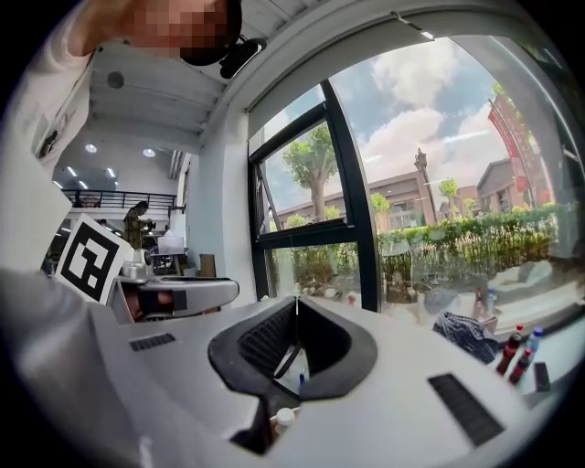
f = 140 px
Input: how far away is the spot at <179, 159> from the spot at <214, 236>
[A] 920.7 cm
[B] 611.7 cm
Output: B
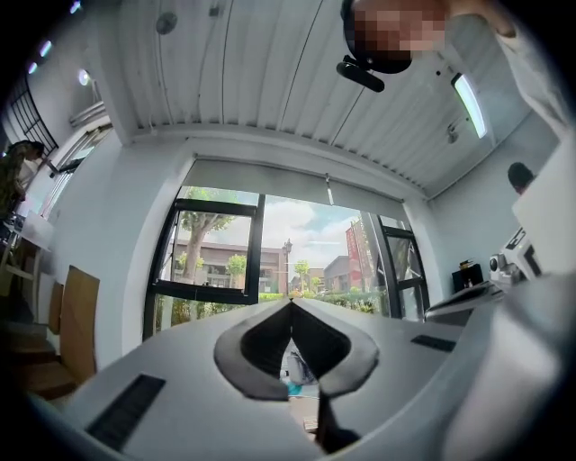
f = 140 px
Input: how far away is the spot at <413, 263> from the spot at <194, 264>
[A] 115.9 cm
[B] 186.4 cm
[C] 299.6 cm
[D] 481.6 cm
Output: C
